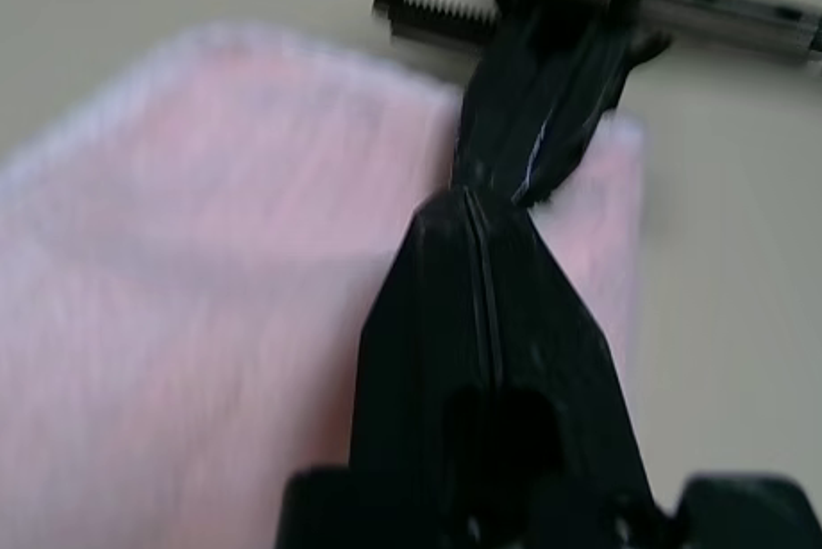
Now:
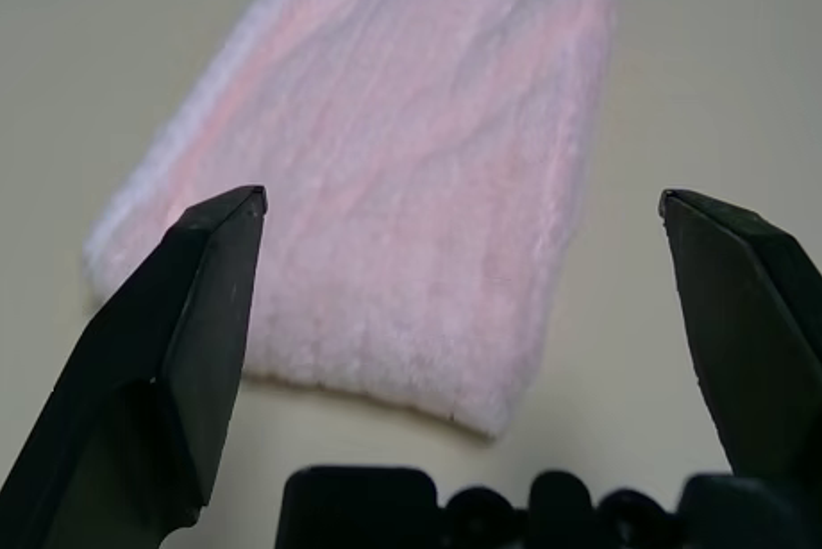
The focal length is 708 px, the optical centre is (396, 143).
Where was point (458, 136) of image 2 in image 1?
hidden
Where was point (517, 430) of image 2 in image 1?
out of view
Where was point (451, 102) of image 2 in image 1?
hidden
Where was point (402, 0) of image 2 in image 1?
[335, 122]
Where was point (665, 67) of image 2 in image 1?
[669, 249]
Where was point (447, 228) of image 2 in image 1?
hidden
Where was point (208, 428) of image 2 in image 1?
on the gripper
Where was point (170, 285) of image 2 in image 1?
on the gripper
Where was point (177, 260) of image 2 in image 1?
on the gripper
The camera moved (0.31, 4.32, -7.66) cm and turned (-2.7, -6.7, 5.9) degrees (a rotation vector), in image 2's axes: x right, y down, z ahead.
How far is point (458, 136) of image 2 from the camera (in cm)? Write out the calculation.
Match in image 1: hidden, so can't triangulate
Estimated depth: about 23.5 cm
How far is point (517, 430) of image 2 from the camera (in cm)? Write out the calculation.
Match in image 1: out of view, so can't triangulate
Estimated depth: about 18.4 cm
